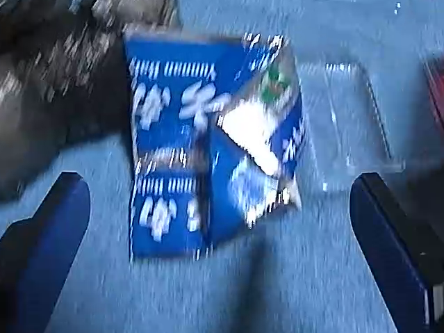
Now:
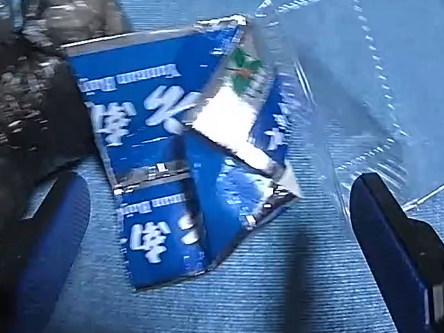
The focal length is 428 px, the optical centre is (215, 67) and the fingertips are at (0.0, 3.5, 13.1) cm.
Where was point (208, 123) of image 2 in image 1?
[233, 125]
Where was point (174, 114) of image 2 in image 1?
[204, 110]
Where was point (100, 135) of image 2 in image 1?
[135, 115]
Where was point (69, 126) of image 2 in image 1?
[111, 99]
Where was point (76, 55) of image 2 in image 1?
[132, 39]
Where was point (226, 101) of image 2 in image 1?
[253, 109]
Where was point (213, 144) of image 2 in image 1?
[234, 144]
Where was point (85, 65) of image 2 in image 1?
[138, 49]
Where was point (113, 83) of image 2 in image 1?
[158, 71]
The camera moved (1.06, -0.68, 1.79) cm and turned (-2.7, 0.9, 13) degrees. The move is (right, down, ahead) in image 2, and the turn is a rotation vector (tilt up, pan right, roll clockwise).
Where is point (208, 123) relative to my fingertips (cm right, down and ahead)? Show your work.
Match in image 1: (233, 125)
Lens distortion: small
With the camera's turn undone = (233, 125) rotated by (2.7, -0.9, -13) degrees = (236, 100)
Shift in x = 236 - 208 = 28 px
Pixels from centre = 236 - 215 = 21 px
Depth = (focal length * move right - pixels from centre * move ahead) / shift = (428 * 1.06 - 21 * 1.79) / 28 = (453.68 - 37.59) / 28 = 416.09 / 28 = 14.9 cm
Right of the camera = (x - centre x) * depth / focal length = (208 - 215) * 14.9 / 428 = -0.2 cm
Down from the camera = (y - centre y) * depth / focal length = (123 - 67) * 14.9 / 428 = 1.9 cm
From the fingertips = (right, down, depth) - fingertips = (-0.2, 1.9, 14.9) - (0.0, 3.5, 13.1) = (-0.2, -1.6, 1.8) cm
Between the fingers? no
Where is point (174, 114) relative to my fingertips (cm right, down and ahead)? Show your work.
Match in image 1: (204, 110)
Lens distortion: small
With the camera's turn undone = (204, 110) rotated by (2.7, -0.9, -13) degrees = (205, 92)
Shift in x = 205 - 174 = 31 px
Pixels from centre = 205 - 215 = -10 px
Depth = (focal length * move right - pixels from centre * move ahead) / shift = (428 * 1.06 - (-10) * 1.79) / 31 = (453.68 - (-17.9)) / 31 = 471.58 / 31 = 15.2 cm
Right of the camera = (x - centre x) * depth / focal length = (174 - 215) * 15.2 / 428 = -1.5 cm
Down from the camera = (y - centre y) * depth / focal length = (114 - 67) * 15.2 / 428 = 1.7 cm
From the fingertips = (right, down, depth) - fingertips = (-1.5, 1.7, 15.2) - (0.0, 3.5, 13.1) = (-1.5, -1.8, 2.1) cm
Between the fingers? no
